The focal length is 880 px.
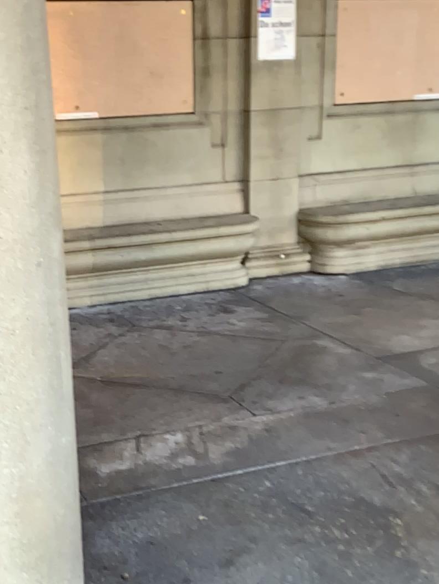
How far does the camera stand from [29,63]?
5.65 feet

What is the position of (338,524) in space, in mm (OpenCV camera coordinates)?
(418, 824, 3100)

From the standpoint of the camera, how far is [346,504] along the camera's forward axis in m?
3.25

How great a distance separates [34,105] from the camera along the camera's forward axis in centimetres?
175

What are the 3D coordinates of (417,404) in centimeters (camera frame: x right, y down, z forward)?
(92, 53, 417)

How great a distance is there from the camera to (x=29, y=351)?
1.84 metres

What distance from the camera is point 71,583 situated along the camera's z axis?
202 cm

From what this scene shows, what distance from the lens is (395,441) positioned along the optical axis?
3.78m

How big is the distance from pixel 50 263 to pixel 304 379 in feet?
9.27

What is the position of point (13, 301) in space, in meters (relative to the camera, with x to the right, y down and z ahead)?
(-0.42, 0.02, 1.78)

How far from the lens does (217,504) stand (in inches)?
128

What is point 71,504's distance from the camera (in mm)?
1987

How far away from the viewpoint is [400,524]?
10.2 ft
